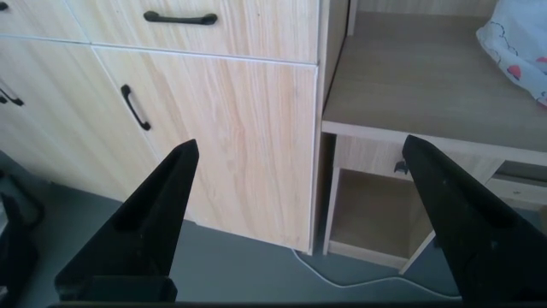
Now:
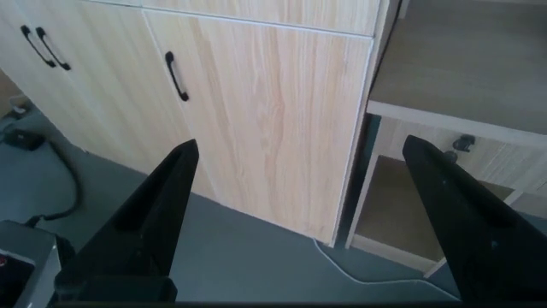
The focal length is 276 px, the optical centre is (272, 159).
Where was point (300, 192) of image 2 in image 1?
[272, 208]
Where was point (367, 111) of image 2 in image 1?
[322, 130]
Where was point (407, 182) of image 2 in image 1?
[376, 185]
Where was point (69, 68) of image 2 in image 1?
[22, 103]
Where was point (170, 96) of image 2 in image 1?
[132, 126]
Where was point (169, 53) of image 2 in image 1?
[125, 86]
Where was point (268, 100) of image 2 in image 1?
[228, 125]
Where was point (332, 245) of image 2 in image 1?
[310, 254]
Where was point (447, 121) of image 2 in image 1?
[395, 135]
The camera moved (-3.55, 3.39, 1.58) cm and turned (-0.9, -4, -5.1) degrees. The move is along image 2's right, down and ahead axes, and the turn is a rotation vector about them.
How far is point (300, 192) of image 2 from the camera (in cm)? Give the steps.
In image 1: (272, 208)
Lens distortion: small
Corrected for the turn = (272, 208) rotated by (0.9, 4, 5.1) degrees = (287, 204)
Disparity in x = 287 - 300 = -13 px
Pixels from centre = 287 - 272 = 15 px
Depth = (focal length * move right - pixels from centre * move ahead) / disparity = (276 * (-3.55) - 15 * 1.58) / (-13) = (-979.8 - 23.7) / (-13) = -1003.5 / (-13) = 77.2 cm
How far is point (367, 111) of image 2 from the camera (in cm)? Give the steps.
In image 1: (322, 130)
Lens distortion: small
Corrected for the turn = (322, 130) rotated by (0.9, 4, 5.1) degrees = (345, 131)
Disparity in x = 345 - 367 = -22 px
Pixels from centre = 345 - 272 = 73 px
Depth = (focal length * move right - pixels from centre * move ahead) / disparity = (276 * (-3.55) - 73 * 1.58) / (-22) = (-979.8 - 115.34) / (-22) = -1095.14 / (-22) = 49.8 cm
